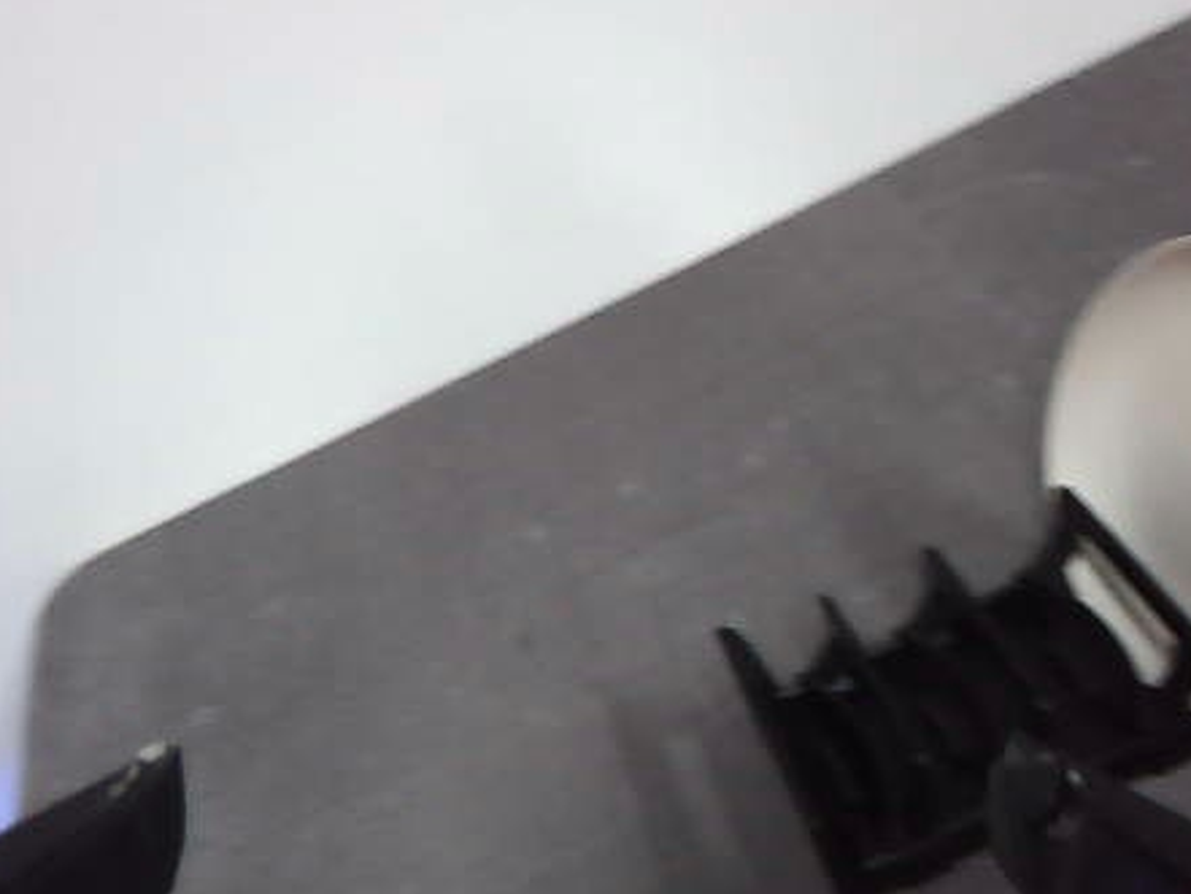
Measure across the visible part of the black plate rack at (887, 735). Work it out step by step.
Actual size ~ 18.1 cm
Edges: (782, 774), (1171, 598)
Size in pixels = sqrt((1171 - 782)**2 + (774 - 598)**2) = 427 px
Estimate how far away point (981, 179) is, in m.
0.86
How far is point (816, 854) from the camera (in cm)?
57.4
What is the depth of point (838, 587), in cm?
67.2
